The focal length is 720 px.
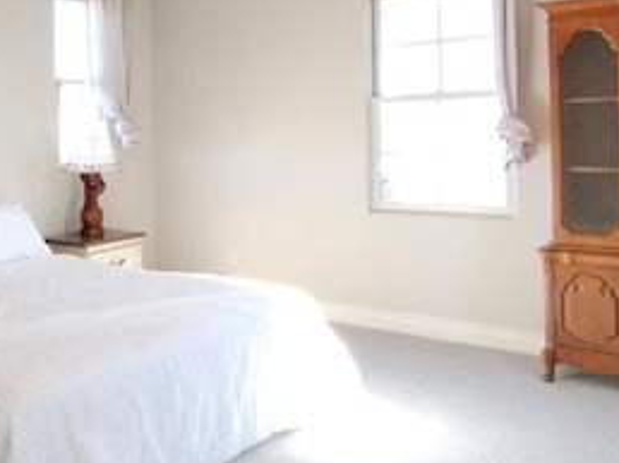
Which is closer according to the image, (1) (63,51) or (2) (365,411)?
(2) (365,411)

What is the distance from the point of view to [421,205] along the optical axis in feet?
15.5

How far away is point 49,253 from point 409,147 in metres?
2.32

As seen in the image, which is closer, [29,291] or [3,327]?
[3,327]

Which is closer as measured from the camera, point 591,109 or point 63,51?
point 591,109

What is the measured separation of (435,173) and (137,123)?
2.23 meters

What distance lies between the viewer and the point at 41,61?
14.7ft

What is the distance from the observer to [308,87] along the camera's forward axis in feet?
16.1

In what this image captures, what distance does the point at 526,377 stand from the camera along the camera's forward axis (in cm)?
412

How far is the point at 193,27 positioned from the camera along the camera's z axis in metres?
5.27

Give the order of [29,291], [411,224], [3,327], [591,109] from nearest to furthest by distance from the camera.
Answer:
[3,327] < [29,291] < [591,109] < [411,224]

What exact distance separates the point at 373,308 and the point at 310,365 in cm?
162

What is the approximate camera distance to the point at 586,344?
13.0 feet

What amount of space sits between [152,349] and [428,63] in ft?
9.32

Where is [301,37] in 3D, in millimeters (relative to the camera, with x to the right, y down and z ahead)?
(-68, -1329, 4880)

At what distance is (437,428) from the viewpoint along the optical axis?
3.42 metres

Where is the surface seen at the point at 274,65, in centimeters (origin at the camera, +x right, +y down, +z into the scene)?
(-25, -117, 501)

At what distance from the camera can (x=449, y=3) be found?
14.7 feet

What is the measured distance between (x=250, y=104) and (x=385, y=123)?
0.98 m

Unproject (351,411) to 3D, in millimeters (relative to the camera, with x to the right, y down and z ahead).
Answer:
(153, 802, 3538)

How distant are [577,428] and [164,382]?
1912 millimetres

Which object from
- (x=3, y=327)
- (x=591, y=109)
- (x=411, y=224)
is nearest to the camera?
(x=3, y=327)

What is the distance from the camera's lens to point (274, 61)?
16.4 feet
